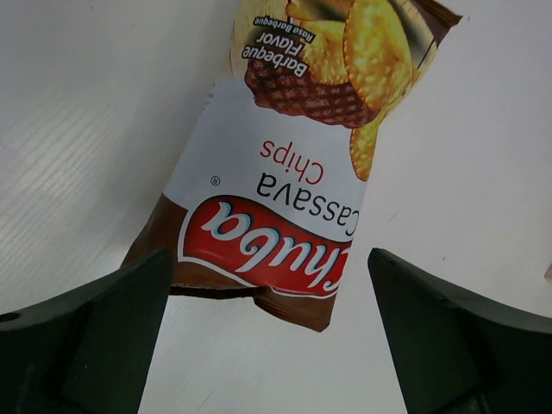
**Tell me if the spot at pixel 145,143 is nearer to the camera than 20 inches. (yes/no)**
Yes

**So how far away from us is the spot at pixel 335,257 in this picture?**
Roughly 9.0 inches

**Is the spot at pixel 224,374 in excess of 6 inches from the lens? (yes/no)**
Yes

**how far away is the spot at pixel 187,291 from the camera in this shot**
Roughly 8.4 inches

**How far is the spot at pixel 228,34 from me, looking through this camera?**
Roughly 9.6 inches

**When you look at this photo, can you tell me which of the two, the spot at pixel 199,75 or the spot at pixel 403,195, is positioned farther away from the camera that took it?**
The spot at pixel 403,195

